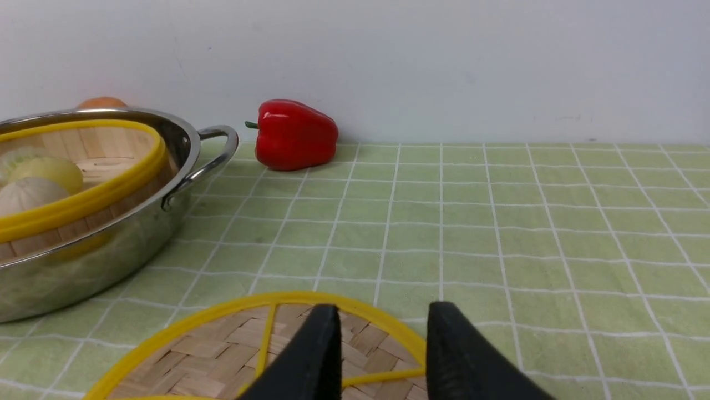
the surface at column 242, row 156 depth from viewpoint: 60.2 centimeters.
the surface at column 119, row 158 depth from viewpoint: 51.2 centimeters.
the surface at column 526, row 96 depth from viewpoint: 55.5 centimeters.
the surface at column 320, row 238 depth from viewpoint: 44.3 centimeters.
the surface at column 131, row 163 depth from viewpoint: 49.8 centimeters.
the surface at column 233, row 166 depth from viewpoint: 58.0 centimeters.
